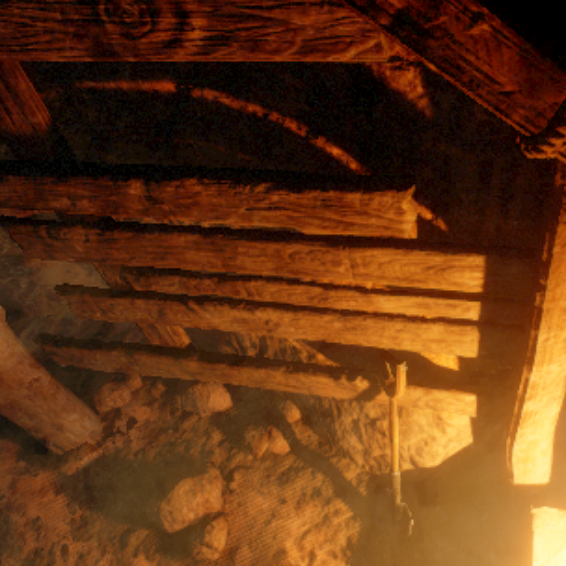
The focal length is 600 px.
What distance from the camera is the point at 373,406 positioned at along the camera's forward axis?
3379 millimetres

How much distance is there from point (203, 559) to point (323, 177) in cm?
266

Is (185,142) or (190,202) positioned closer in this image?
(190,202)

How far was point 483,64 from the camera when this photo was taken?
107 centimetres

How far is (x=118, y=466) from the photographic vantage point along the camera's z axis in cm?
426

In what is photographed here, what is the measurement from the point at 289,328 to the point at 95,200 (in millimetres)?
1006

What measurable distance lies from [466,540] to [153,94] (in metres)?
2.84

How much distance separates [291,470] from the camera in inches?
154

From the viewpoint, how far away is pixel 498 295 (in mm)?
2340

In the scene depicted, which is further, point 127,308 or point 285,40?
point 127,308

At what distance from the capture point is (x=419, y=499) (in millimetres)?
3433

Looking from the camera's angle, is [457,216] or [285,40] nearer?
[285,40]

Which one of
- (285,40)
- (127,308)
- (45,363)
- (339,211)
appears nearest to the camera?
(285,40)

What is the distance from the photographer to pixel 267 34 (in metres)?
1.56

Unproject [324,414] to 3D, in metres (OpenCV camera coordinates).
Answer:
(0.28, 0.79, 3.76)

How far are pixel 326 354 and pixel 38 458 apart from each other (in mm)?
2333

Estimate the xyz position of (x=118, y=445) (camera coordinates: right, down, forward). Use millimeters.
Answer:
(-1091, 1091, 4389)

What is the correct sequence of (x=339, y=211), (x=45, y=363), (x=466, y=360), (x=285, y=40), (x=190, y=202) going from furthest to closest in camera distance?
(x=45, y=363) → (x=466, y=360) → (x=190, y=202) → (x=339, y=211) → (x=285, y=40)

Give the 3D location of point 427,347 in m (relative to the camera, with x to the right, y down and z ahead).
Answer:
(0.65, 0.28, 2.60)

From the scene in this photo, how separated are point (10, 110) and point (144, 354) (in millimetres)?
1582

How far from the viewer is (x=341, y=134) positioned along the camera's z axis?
7.34 feet

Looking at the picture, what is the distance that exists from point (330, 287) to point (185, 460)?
2176 millimetres

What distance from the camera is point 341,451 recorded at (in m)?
3.81
